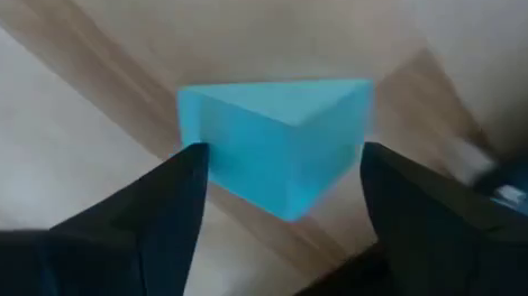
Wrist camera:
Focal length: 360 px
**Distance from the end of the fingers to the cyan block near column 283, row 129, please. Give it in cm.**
1.6 centimeters

